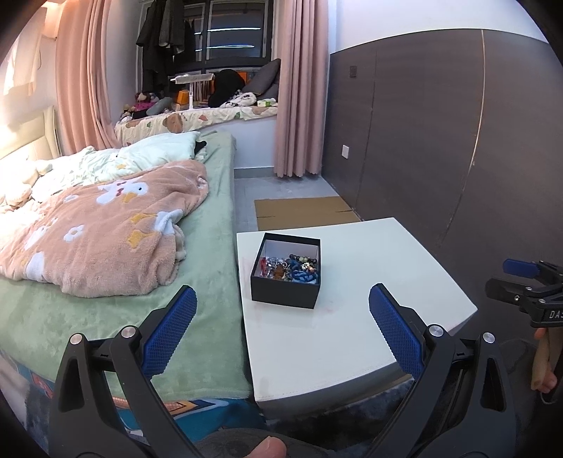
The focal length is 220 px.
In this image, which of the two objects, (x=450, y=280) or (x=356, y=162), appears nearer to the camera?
(x=450, y=280)

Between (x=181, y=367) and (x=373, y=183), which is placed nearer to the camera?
(x=181, y=367)

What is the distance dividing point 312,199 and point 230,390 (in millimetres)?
1536

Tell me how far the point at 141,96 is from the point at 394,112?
262.6cm

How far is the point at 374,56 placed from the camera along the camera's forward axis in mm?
939

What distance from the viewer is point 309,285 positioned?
1.016 feet

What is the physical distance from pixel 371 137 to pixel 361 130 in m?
0.122

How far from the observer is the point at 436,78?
587 mm

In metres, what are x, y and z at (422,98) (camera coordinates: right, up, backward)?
(0.649, 0.589, -0.716)

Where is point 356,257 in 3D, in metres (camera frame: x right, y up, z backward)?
(0.164, -0.067, -0.454)

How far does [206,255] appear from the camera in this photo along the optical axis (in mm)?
441

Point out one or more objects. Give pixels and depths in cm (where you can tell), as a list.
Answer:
- tabletop (352, 317): 32.4 cm
- jewelry (291, 268)

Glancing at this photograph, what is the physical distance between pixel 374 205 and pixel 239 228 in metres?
0.849

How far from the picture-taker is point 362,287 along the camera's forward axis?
0.380m

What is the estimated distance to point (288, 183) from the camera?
6.236 ft

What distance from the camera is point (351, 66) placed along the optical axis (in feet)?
3.955

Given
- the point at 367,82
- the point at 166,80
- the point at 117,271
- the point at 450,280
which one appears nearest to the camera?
the point at 117,271

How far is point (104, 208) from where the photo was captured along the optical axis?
43.2cm
